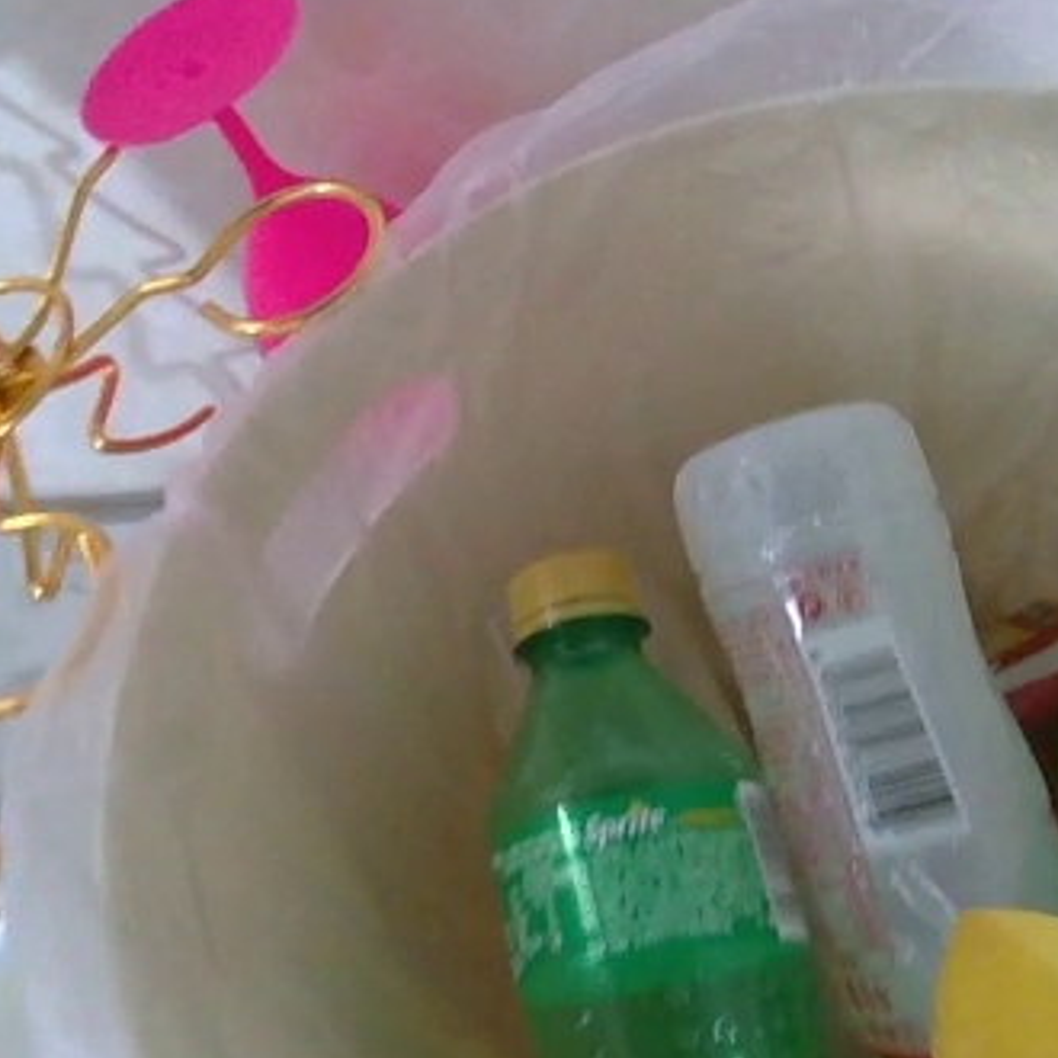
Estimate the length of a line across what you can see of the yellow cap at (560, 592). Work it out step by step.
Actual size ≈ 2.8 cm
Edge pixels: (512, 604), (630, 576)
Apparent size = sqrt((630 - 512)^2 + (604 - 576)^2) = 121 px
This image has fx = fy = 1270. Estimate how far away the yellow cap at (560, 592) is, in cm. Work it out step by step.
Depth = focal length * actual size / apparent size = 1270 * 2.8 / 121 = 29.4 cm
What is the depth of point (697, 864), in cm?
24.8
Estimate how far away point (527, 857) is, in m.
0.26
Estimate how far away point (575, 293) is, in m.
0.31
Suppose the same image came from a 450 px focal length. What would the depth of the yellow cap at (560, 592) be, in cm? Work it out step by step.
Depth = focal length * actual size / apparent size = 450 * 2.8 / 121 = 10.4 cm
